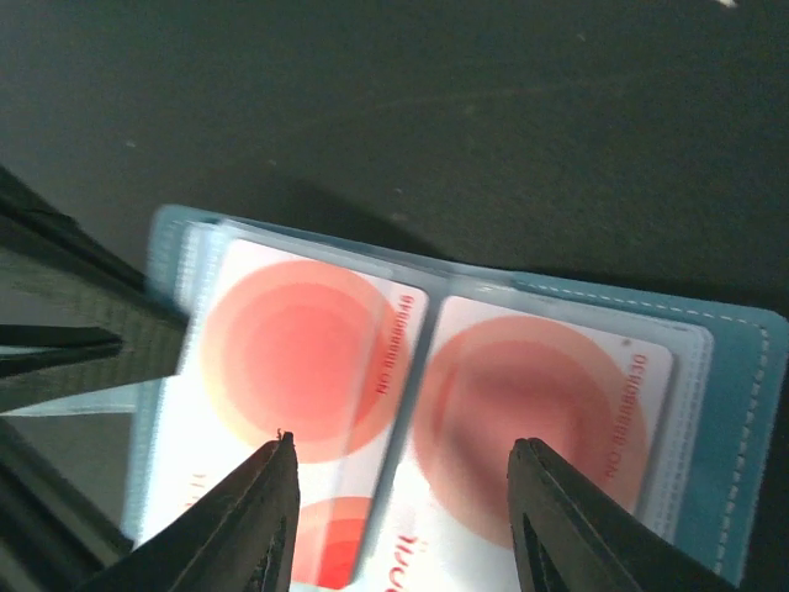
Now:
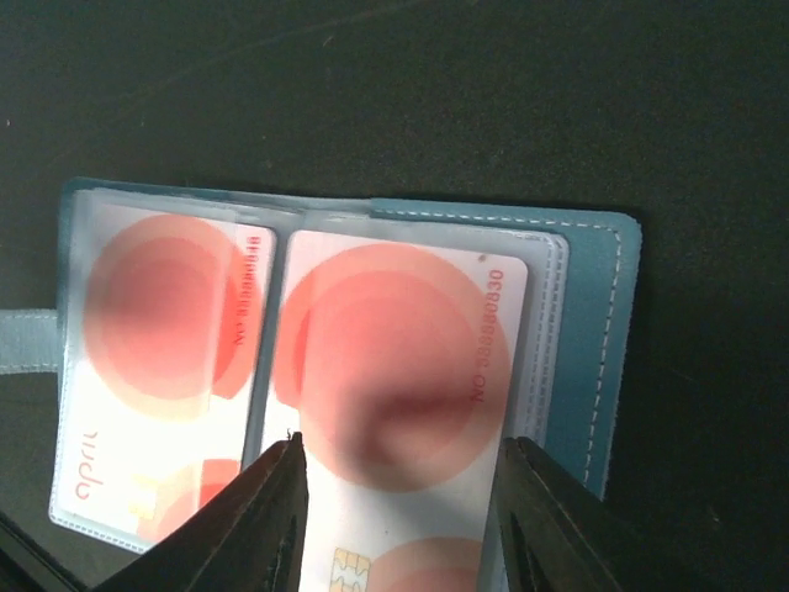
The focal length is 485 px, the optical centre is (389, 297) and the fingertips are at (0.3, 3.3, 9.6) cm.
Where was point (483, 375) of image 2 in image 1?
[619, 453]
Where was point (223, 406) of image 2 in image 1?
[358, 450]
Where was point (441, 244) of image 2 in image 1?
[587, 324]
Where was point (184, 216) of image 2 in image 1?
[329, 263]
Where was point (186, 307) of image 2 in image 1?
[330, 353]
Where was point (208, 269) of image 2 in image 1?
[358, 320]
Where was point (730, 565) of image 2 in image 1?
out of view
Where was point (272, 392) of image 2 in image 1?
[410, 441]
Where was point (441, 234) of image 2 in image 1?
[587, 315]
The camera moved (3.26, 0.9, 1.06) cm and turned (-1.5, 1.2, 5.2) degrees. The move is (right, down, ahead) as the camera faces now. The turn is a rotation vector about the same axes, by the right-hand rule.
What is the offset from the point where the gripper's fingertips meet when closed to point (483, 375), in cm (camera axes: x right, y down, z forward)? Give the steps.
In image 1: (619, 453)
Lens distortion: small
Corrected for the turn = (619, 453) rotated by (1.5, -1.2, -5.2) degrees = (617, 417)
Disparity in x = 617 - 483 = 134 px
Pixels from centre = 617 - 389 = 228 px
Depth = (focal length · move right - pixels from centre · move ahead) / disparity = (485 · 3.26 - 228 · 1.06) / 134 = (1581.1 - 241.68) / 134 = 1339.42 / 134 = 10.0 cm
Right of the camera = (x - centre x) · depth / focal length = (483 - 389) · 10.0 / 485 = 1.9 cm
Down from the camera = (y - centre y) · depth / focal length = (375 - 297) · 10.0 / 485 = 1.6 cm
Offset = (right, down, depth) - fingertips = (1.9, 1.6, 10.0) - (0.3, 3.3, 9.6) = (1.6, -1.7, 0.4) cm
Between the fingers? maybe
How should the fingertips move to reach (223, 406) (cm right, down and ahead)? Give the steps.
In image 1: (358, 450)
Lens distortion: small
Corrected for the turn = (358, 450) rotated by (1.5, -1.2, -5.2) degrees = (361, 439)
Disparity in x = 361 - 223 = 138 px
Pixels from centre = 361 - 389 = -28 px
Depth = (focal length · move right - pixels from centre · move ahead) / disparity = (485 · 3.26 - (-28) · 1.06) / 138 = (1581.1 - (-29.68)) / 138 = 1610.78 / 138 = 11.7 cm
Right of the camera = (x - centre x) · depth / focal length = (223 - 389) · 11.7 / 485 = -4.0 cm
Down from the camera = (y - centre y) · depth / focal length = (406 - 297) · 11.7 / 485 = 2.6 cm
Offset = (right, down, depth) - fingertips = (-4.0, 2.6, 11.7) - (0.3, 3.3, 9.6) = (-4.3, -0.7, 2.1) cm
Between the fingers? no
